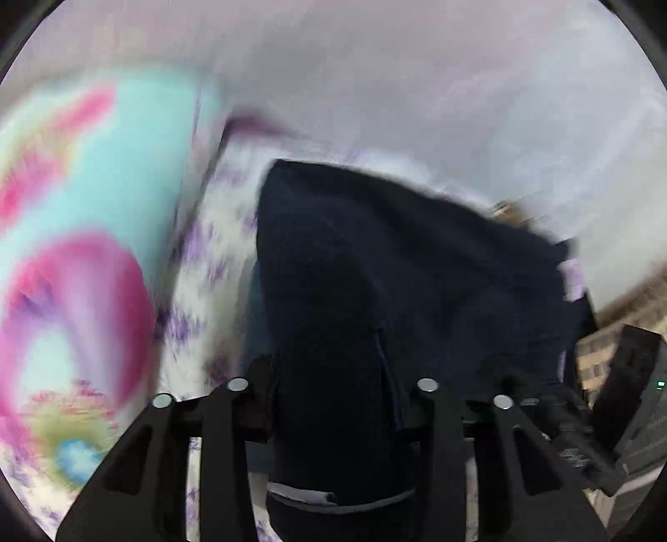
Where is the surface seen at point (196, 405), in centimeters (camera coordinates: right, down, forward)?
(-4.5, 4.4, 6.9)

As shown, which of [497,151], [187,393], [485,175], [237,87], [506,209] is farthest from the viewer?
[506,209]

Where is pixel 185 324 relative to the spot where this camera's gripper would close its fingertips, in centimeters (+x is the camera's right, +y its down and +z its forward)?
(-14.6, 1.6, 9.4)

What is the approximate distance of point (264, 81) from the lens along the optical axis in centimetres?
22.8

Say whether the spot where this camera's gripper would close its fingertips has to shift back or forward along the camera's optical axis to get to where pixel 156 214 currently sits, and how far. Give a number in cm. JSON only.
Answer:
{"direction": "forward", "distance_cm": 3.8}

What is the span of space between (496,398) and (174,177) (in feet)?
0.86

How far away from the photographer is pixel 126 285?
0.14 meters

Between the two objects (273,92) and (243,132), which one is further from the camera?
(243,132)

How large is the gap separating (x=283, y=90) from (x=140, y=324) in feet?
0.93

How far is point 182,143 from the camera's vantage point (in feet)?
0.62

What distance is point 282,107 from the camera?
0.874ft

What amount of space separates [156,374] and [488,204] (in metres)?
0.51

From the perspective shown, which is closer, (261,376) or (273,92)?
(261,376)

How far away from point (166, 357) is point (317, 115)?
0.32m

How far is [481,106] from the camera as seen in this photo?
227 mm

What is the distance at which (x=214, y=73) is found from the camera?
202 millimetres

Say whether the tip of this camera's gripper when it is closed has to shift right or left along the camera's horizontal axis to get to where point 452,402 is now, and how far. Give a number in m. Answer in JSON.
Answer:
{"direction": "right", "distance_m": 0.036}

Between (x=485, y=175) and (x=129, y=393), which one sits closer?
(x=129, y=393)

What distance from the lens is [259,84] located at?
0.23 m

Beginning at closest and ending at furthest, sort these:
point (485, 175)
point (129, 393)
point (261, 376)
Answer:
point (261, 376), point (129, 393), point (485, 175)

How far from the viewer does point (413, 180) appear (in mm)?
324

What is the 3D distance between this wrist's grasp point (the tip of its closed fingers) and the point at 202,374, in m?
0.16

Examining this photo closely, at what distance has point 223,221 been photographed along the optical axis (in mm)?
275

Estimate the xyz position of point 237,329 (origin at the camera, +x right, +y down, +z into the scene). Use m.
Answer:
(-0.096, 0.057, 0.246)

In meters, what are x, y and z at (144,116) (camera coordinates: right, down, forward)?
(-0.172, -0.145, 0.155)

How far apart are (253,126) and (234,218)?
0.430 feet

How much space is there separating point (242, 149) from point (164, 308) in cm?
22.9
